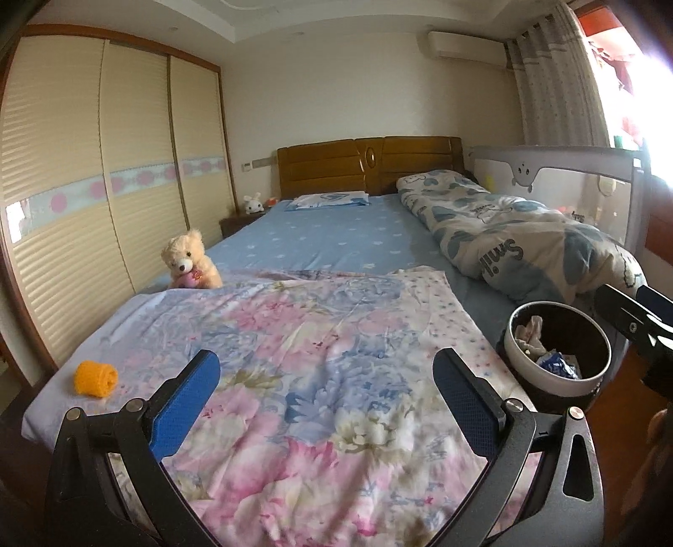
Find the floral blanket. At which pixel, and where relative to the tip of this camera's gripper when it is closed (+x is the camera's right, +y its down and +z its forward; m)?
[320,337], offset (-0.006, 0.061, 0.274)

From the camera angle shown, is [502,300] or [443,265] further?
[443,265]

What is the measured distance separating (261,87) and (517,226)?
2.685 m

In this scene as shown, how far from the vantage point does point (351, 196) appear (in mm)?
2123

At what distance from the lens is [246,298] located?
0.559 m

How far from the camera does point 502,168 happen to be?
1.354m

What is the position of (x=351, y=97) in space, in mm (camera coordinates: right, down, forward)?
(259, -1692, 2028)

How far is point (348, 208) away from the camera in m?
1.851

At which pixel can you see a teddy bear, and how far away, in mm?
(189, 261), 652 mm

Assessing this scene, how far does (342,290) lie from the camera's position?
0.543m

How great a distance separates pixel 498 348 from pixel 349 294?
30.4 cm

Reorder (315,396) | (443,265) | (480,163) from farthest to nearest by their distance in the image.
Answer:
(480,163) → (443,265) → (315,396)

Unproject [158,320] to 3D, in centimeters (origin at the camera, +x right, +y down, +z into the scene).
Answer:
(-37.8, 10.1, 49.9)

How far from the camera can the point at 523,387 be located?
250 mm

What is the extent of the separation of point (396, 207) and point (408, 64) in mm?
1566

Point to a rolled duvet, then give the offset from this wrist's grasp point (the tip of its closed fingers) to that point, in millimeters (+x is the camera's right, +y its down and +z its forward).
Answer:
(526, 248), offset (474, -99, 341)

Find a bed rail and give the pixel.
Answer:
[589, 168]

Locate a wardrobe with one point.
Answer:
(84,202)

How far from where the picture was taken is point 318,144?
2229 mm

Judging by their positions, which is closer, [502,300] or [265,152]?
[502,300]

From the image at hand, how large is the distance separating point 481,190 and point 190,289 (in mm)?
1831

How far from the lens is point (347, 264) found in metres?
0.885
